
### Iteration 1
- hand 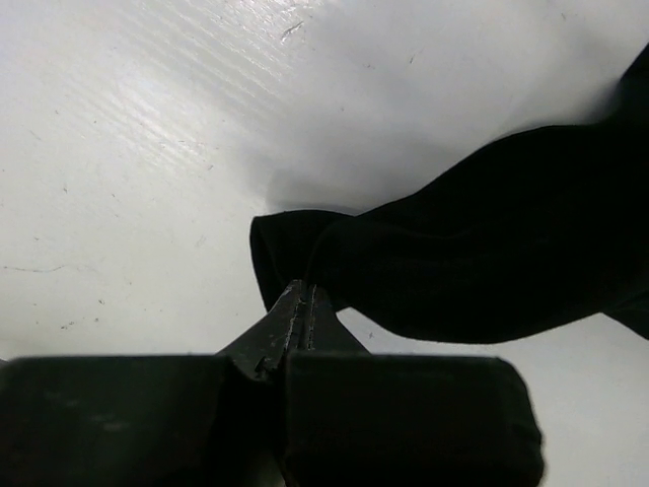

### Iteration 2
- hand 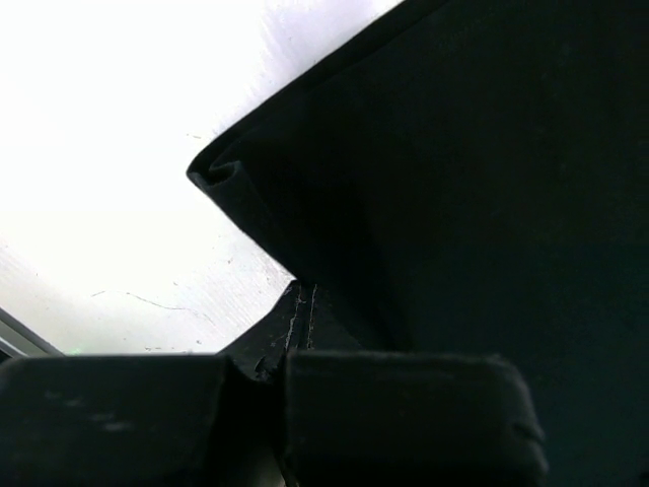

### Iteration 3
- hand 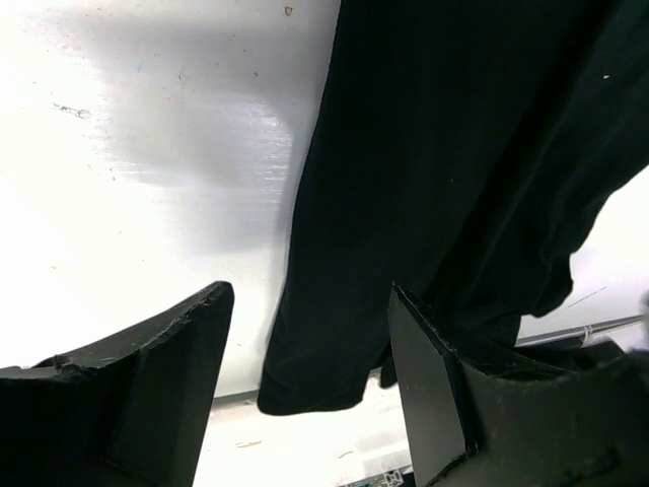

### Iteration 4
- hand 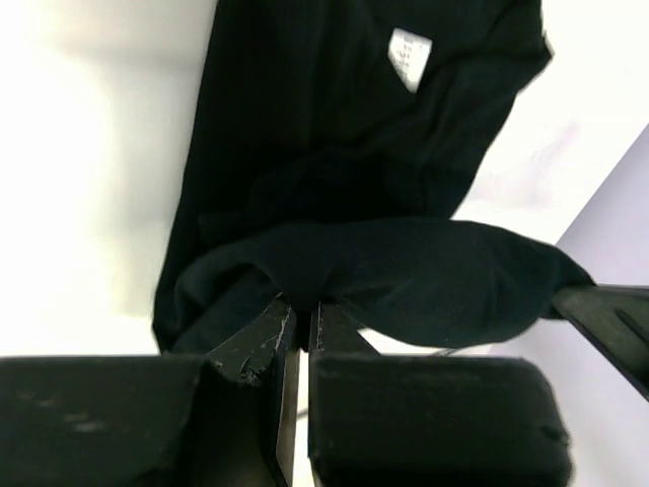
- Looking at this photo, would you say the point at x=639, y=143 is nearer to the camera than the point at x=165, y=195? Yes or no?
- no
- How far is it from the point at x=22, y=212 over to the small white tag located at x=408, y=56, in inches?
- 8.0 inches
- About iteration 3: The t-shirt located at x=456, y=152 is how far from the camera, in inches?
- 7.0 inches
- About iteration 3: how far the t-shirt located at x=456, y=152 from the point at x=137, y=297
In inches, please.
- 6.7 inches
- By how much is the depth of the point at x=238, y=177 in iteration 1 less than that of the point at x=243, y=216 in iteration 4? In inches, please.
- 1.2 inches
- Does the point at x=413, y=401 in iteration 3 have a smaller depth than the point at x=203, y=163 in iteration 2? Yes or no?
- yes
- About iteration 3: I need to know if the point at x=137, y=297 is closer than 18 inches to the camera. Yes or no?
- yes
